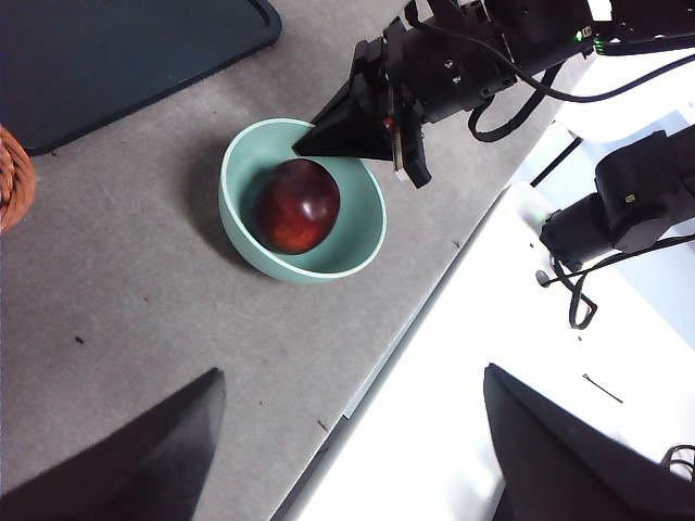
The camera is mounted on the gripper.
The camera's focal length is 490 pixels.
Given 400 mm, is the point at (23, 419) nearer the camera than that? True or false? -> True.
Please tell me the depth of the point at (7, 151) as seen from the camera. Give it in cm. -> It's roughly 24.0 cm from the lens.
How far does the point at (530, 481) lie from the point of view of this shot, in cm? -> Approximately 9.6 cm.
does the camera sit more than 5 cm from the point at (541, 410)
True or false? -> True.
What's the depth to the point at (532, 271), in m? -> 0.512 m from the camera.
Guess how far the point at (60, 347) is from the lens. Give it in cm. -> It's 27.7 cm away.
